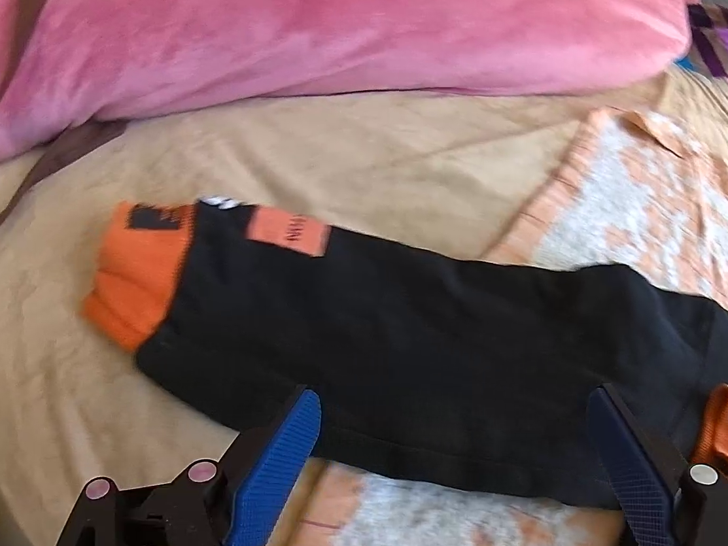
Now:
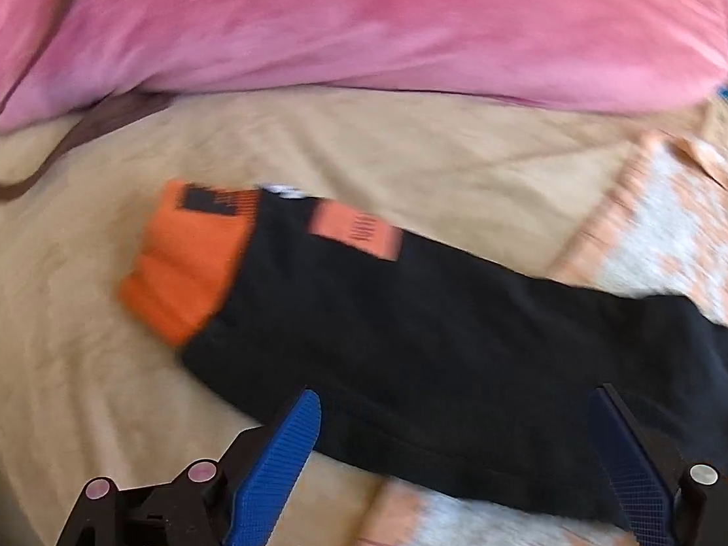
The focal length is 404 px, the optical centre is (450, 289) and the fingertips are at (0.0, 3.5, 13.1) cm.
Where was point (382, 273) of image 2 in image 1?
[315, 270]
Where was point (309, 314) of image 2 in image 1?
[247, 314]
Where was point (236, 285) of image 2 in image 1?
[180, 293]
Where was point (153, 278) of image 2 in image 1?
[109, 294]
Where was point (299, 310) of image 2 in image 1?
[237, 310]
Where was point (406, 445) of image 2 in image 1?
[341, 430]
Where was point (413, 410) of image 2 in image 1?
[347, 396]
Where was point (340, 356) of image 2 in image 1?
[276, 350]
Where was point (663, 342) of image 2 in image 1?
[604, 314]
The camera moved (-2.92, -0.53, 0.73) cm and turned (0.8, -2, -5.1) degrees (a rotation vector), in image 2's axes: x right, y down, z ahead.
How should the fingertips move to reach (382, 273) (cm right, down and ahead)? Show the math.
Match in image 1: (315, 270)
Lens distortion: too large to triangulate
Depth by eye ≈ 19.3 cm
Right of the camera = (x − centre x) × depth / focal length = (382 − 450) × 19.3 / 404 = -3.2 cm
Down from the camera = (y − centre y) × depth / focal length = (273 − 289) × 19.3 / 404 = -0.8 cm
Offset = (right, down, depth) − fingertips = (-3.2, -0.8, 19.3) − (0.0, 3.5, 13.1) = (-3.2, -4.3, 6.2) cm
If I closed now, would that point be between the fingertips? no
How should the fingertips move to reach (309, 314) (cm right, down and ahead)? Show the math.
Match in image 1: (247, 314)
Lens distortion: too large to triangulate
Depth by eye ≈ 16.9 cm
Right of the camera ≈ -6.2 cm
Down from the camera ≈ 1.1 cm
Offset = (right, down, depth) − fingertips = (-6.2, 1.1, 16.9) − (0.0, 3.5, 13.1) = (-6.2, -2.4, 3.8) cm
If I closed now, would that point be between the fingertips? no
